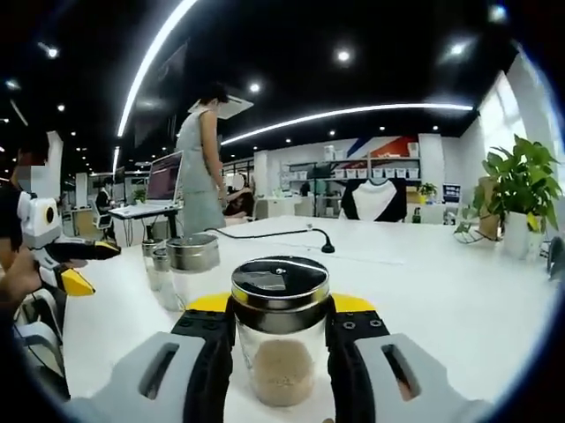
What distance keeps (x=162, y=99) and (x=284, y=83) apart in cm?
289.5

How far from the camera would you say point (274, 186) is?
592.6cm

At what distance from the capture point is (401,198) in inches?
35.26

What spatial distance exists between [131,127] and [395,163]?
6836 millimetres

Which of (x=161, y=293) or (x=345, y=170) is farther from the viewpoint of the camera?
(x=345, y=170)

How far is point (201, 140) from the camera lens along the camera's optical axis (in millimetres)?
1100

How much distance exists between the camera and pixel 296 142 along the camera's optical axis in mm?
5538

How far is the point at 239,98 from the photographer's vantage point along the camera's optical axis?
2.746 m

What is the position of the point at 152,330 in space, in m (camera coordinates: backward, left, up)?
(-0.161, 0.167, -0.156)

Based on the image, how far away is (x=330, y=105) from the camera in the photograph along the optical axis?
142.84 inches

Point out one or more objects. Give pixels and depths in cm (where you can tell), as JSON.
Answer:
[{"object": "white table", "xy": [459, 300]}, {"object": "seasoning bottle", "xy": [281, 330], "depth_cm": 8.3}]

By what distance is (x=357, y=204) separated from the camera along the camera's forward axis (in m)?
1.148

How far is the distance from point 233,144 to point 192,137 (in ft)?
15.920

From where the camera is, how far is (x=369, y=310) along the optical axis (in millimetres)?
77

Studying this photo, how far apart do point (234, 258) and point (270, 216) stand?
3299 millimetres

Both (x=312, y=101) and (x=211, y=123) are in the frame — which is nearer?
(x=211, y=123)

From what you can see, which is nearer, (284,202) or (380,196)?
(380,196)

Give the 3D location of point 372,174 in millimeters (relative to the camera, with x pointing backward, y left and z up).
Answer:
(-4527, -2490, 993)
